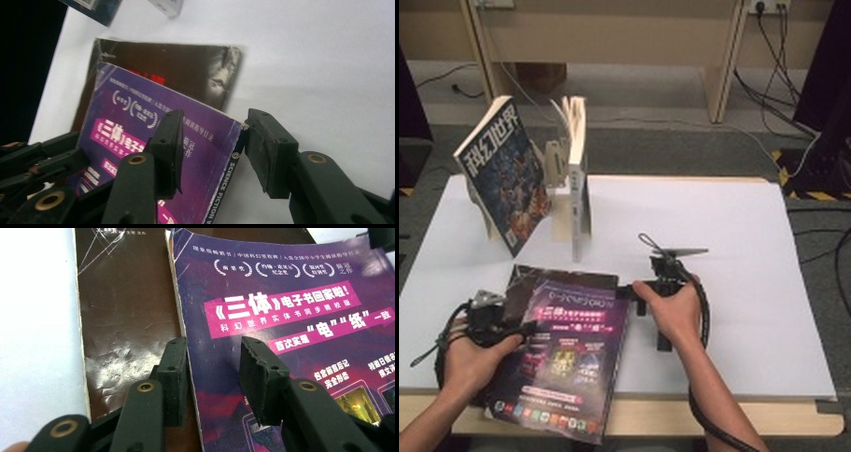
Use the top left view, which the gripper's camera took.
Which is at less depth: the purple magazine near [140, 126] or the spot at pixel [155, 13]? It's the purple magazine near [140, 126].
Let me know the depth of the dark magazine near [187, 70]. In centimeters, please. Around 16.2 centimeters.
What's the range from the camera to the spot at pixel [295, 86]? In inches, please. Approximately 4.5 inches.
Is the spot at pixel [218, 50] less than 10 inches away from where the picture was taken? yep
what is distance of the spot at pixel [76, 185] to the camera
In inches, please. Its depth is about 8.6 inches.
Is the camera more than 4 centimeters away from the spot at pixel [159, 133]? yep
